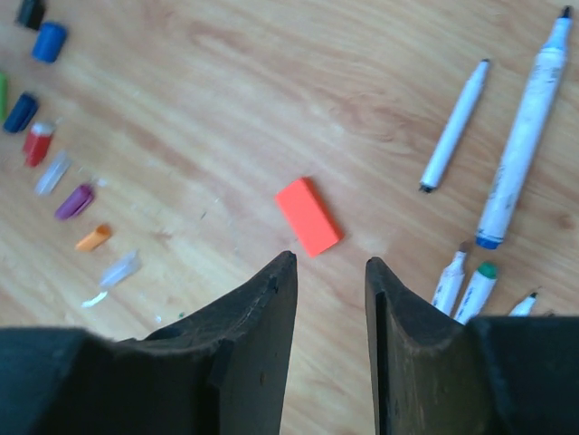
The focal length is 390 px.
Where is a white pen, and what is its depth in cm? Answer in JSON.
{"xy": [472, 88], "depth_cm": 22.7}
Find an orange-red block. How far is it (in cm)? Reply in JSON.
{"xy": [299, 201], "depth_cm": 26.2}
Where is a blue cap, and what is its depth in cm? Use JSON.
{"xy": [52, 36], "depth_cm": 31.4}
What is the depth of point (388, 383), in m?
0.077
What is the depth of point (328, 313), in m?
0.279
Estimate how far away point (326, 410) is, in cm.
28.8
